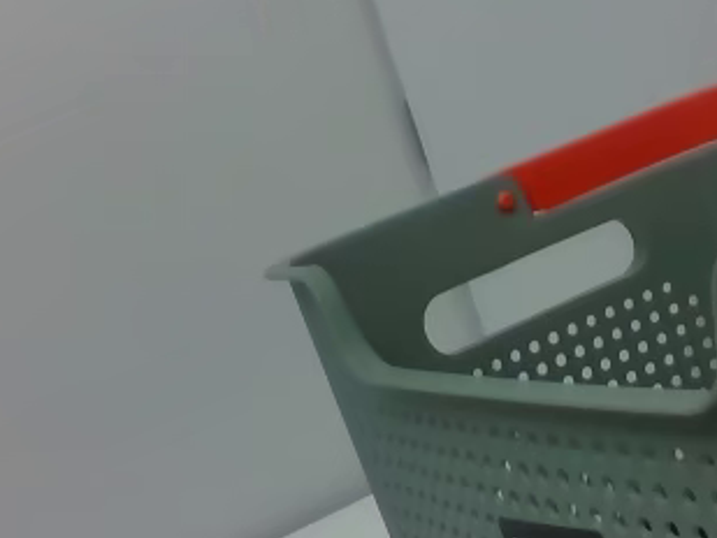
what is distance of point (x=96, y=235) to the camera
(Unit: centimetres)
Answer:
86.5 cm
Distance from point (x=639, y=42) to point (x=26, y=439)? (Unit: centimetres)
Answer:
42.5 cm
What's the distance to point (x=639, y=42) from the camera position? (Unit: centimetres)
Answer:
72.3 cm
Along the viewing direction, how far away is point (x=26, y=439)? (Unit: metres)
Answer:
0.848 m
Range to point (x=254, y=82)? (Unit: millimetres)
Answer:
903 mm
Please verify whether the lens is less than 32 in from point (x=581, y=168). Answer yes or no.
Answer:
yes
